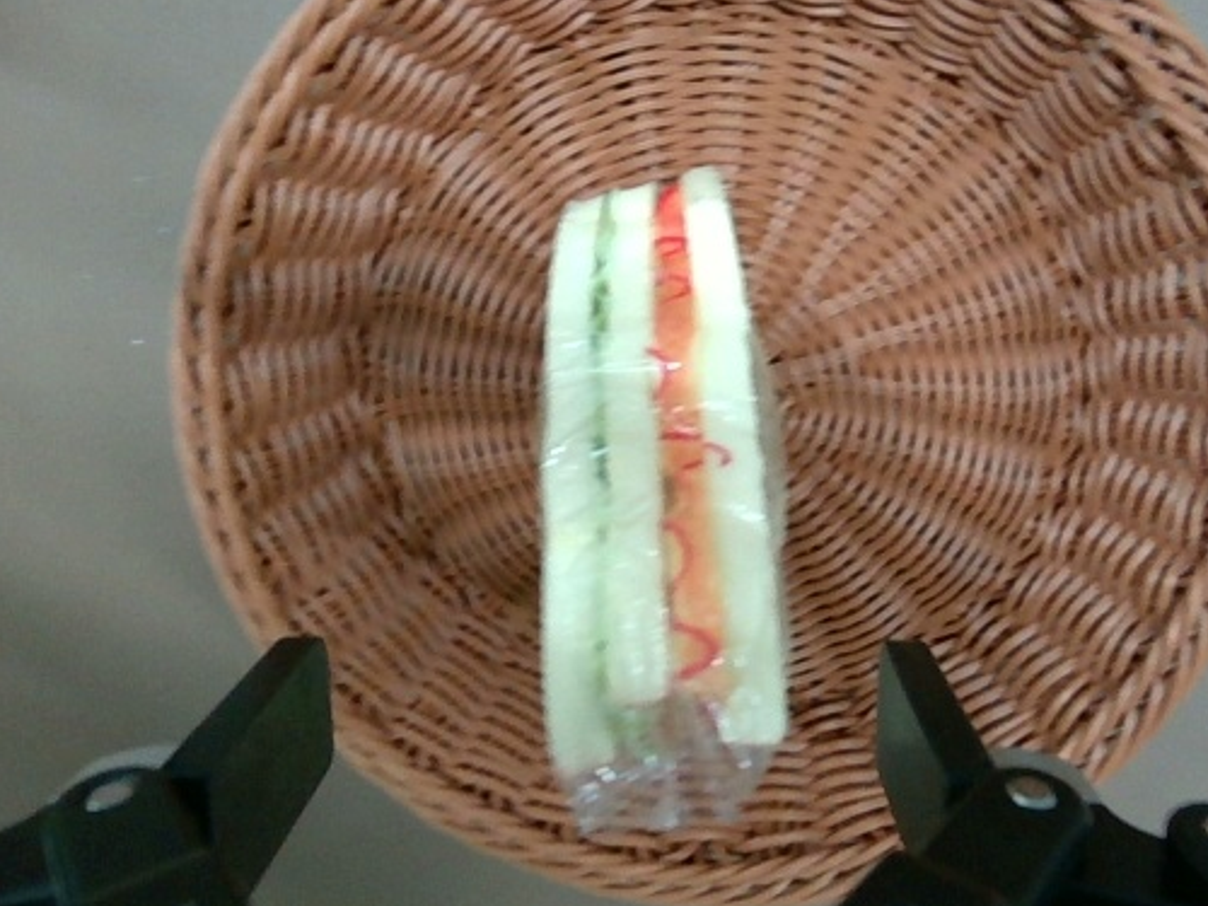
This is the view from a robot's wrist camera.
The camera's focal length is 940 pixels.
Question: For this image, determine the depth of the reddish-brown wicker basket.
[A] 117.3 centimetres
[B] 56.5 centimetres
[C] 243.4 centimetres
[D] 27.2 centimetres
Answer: [D] 27.2 centimetres

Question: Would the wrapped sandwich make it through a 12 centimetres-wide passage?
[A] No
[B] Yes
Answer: [B] Yes

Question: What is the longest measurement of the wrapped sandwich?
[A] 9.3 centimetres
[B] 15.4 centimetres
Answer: [B] 15.4 centimetres

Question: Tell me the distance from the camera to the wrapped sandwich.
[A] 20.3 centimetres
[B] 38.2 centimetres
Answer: [A] 20.3 centimetres

